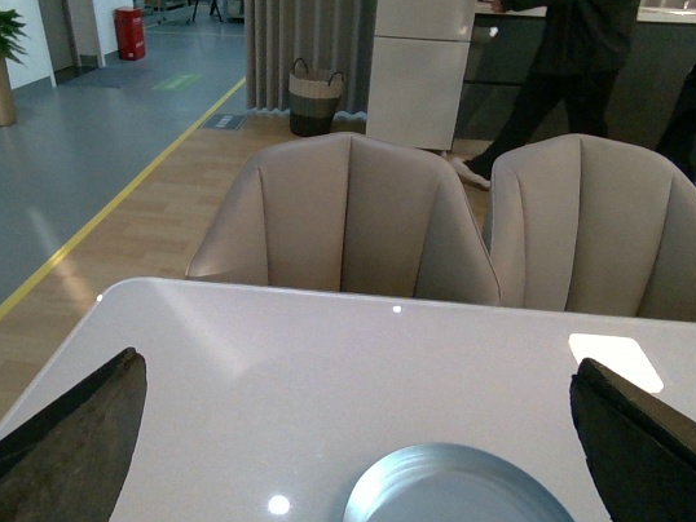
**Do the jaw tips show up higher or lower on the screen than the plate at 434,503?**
Higher

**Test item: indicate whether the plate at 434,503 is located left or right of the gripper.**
Right

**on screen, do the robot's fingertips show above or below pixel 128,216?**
Below

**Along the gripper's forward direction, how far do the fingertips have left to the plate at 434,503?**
~209 mm

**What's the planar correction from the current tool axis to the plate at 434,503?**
Right: 102 mm; down: 343 mm

